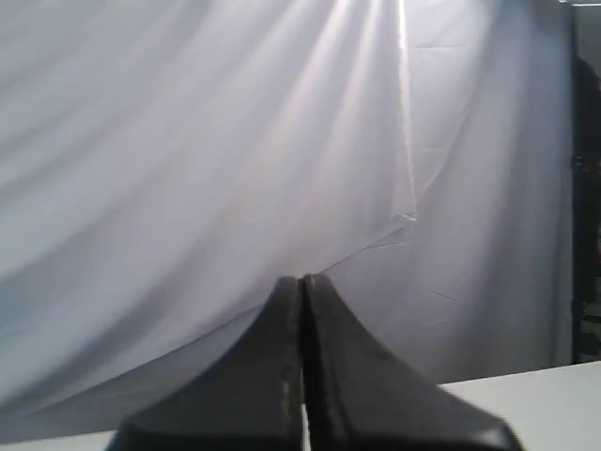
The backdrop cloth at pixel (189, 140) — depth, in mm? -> Roughly 1074 mm.
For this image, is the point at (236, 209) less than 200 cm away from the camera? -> Yep
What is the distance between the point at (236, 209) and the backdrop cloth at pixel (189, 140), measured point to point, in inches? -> ~7.7 in
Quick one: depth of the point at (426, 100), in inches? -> The camera is 47.9 in from the point at (426, 100).
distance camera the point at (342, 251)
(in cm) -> 120.2 cm from the camera.
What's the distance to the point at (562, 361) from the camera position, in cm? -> Roughly 134.5 cm from the viewpoint.
